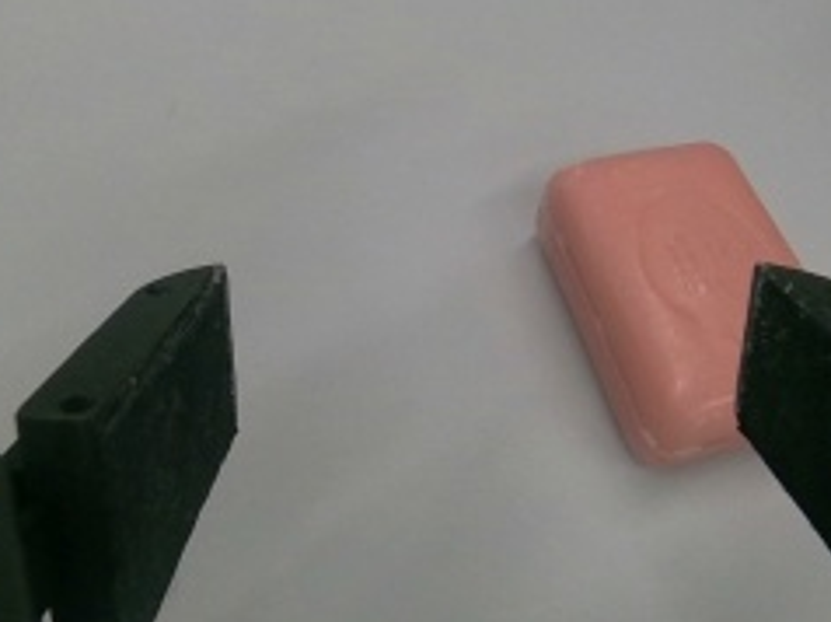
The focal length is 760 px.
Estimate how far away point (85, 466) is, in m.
0.07
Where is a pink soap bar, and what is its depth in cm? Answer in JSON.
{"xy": [658, 228], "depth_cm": 18.3}
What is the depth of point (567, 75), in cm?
25.0
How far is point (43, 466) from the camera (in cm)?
6.7
